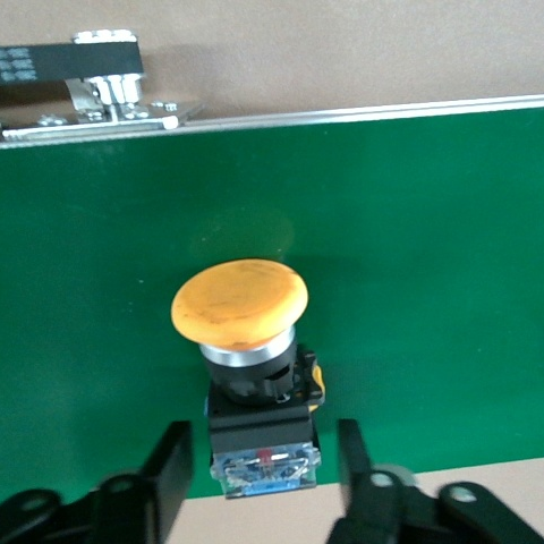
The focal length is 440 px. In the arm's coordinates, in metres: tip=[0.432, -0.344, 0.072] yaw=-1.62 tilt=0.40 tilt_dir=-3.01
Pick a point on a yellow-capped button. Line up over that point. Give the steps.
Yellow-capped button: at (237, 303)
Spot straight below the gripper: (265, 442)
Gap right in the image: about -0.004 m
Gap up in the image: about 0.067 m
Image right, in the arm's axes = (cos(yaw), sin(yaw)) = (cos(-1.62), sin(-1.62)) = (-0.049, -0.999)
Image up, in the arm's axes = (-sin(yaw), cos(yaw)) = (0.999, -0.049)
Move = gap right * image right + gap up * image up = -0.004 * (-0.049, -0.999) + 0.067 * (0.999, -0.049) = (0.067, 0.001) m
Goal = tip + move = (0.432, -0.344) + (0.067, 0.001) = (0.499, -0.343) m
Distance to move = sqrt(0.067^2 + 0.001^2) = 0.067 m
Lined up before the move (within 0.02 m)? 0.067 >= 0.02, so no
